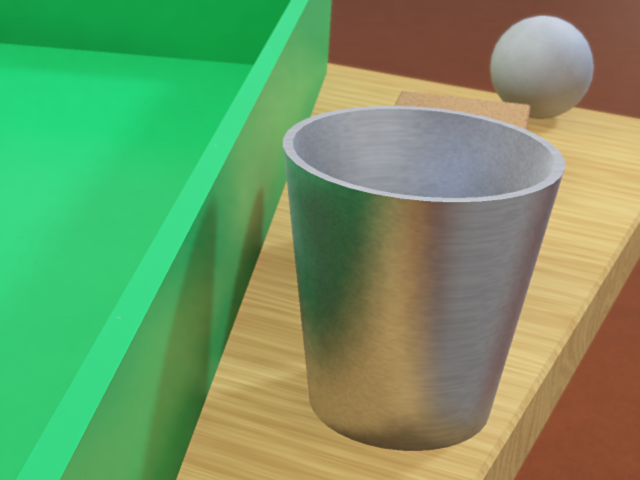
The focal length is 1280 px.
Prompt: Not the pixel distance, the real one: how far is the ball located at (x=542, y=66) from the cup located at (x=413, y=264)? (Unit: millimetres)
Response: 351 millimetres

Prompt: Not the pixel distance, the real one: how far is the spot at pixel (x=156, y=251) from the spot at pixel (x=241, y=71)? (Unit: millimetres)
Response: 431 millimetres

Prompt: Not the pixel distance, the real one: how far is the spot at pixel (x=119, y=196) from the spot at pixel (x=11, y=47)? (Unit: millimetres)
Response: 254 millimetres

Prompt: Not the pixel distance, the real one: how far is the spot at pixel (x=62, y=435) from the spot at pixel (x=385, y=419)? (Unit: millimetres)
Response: 153 millimetres

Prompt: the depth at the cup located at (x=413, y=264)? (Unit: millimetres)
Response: 363 millimetres

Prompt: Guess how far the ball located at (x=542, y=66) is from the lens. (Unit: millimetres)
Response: 686 millimetres

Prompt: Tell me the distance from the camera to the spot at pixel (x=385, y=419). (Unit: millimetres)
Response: 393 millimetres

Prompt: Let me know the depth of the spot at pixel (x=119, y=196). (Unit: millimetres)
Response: 570 millimetres

